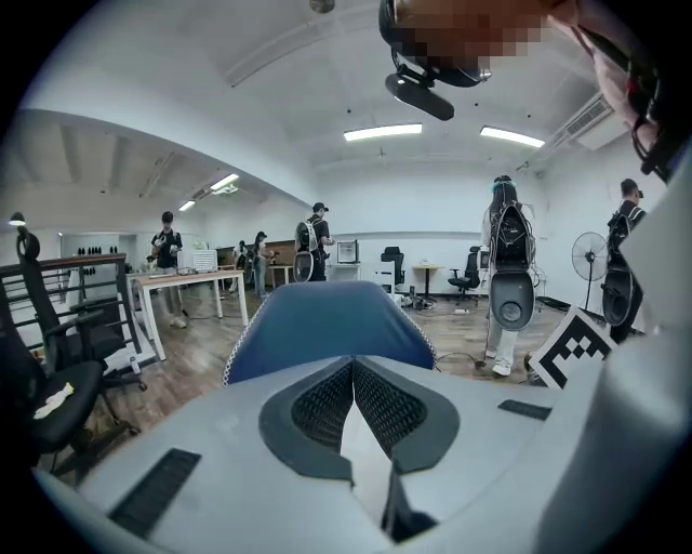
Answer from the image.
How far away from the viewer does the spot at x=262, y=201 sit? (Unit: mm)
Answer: 4201 millimeters
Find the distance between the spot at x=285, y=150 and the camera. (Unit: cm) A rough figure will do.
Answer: 242 centimeters
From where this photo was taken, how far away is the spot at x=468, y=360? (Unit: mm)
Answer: 1110 millimeters
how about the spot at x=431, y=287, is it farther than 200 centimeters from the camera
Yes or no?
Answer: yes
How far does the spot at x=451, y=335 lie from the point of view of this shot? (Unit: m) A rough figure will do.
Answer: 1.59 meters
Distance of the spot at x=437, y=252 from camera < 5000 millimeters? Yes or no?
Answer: yes
